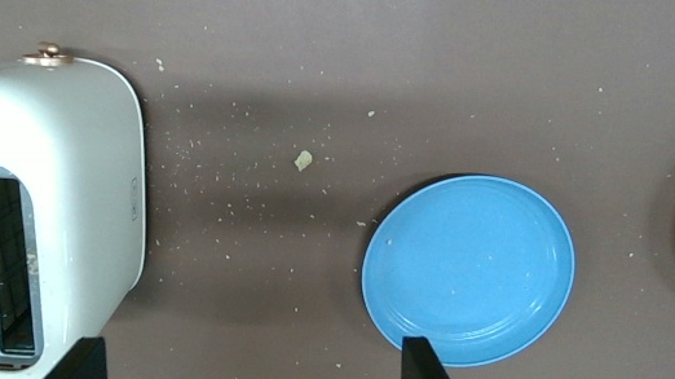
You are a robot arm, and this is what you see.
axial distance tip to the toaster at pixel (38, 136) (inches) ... 5.8
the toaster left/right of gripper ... left
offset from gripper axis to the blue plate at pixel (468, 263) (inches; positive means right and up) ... +7.3, -2.7
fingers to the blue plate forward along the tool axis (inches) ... 12.4
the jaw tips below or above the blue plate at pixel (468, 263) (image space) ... below
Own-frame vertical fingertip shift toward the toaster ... up
